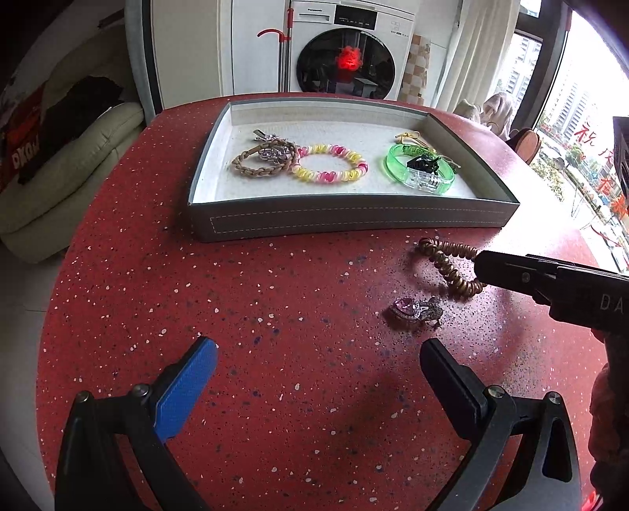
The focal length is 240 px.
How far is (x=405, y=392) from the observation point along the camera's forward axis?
115mm

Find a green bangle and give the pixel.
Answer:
[417, 169]

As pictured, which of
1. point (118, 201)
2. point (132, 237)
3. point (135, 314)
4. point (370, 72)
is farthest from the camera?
point (370, 72)

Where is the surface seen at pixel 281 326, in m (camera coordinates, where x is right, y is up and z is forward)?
(-0.020, -0.032, 0.132)

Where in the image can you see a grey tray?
(354,224)

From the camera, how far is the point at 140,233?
162 mm

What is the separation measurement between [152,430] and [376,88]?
139.5cm

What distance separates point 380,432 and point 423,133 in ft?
1.220

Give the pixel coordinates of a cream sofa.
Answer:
(71,157)

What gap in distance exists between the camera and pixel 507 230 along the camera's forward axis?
0.203 meters

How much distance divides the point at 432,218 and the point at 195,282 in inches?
7.08

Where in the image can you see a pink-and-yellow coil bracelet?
[330,163]

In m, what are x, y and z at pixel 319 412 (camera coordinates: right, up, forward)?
(0.001, -0.072, 0.107)

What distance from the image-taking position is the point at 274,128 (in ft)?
0.853

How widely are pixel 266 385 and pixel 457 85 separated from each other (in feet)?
4.576

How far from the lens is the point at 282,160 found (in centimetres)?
20.7

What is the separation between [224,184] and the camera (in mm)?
193

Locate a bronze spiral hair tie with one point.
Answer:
(448,263)

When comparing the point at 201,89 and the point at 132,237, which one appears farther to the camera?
the point at 201,89

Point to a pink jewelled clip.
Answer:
[417,311]

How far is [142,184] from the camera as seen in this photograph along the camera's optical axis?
199 millimetres

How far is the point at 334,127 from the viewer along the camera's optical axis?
0.273 metres

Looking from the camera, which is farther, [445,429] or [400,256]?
[400,256]
